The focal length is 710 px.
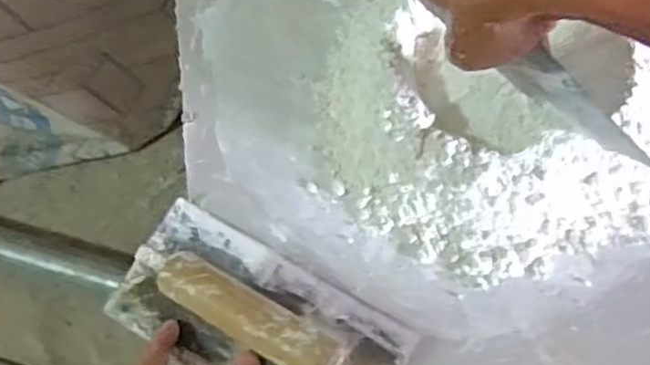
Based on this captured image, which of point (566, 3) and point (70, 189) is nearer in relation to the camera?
point (566, 3)

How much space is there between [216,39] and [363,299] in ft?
0.789

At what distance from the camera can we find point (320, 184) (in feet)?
1.642

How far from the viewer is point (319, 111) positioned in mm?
520

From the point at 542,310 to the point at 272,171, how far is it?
0.210 m

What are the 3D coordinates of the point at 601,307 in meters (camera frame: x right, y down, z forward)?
(0.169, 0.076, 0.424)

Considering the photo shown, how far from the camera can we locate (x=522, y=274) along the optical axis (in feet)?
1.447

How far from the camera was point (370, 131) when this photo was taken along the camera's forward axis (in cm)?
48.1

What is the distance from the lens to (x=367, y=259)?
1.542ft

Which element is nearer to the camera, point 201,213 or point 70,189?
point 201,213

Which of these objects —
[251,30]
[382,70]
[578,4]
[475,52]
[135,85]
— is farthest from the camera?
[135,85]

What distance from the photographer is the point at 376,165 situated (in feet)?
1.570

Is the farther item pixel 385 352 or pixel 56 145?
pixel 56 145

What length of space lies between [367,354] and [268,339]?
0.261 feet

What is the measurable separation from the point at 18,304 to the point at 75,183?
168 millimetres

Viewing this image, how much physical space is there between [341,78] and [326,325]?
0.177 meters

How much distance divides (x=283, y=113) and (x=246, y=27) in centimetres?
8.3

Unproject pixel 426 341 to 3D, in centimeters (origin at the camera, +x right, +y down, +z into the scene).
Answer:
(6.3, 10.0, 43.9)

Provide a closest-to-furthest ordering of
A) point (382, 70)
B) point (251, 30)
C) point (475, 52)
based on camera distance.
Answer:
point (475, 52), point (382, 70), point (251, 30)

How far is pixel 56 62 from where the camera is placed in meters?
0.800

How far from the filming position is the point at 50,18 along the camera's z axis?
2.510 ft

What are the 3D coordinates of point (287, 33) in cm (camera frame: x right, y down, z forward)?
(-2.8, -11.3, 55.7)

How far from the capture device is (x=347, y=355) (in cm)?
44.5
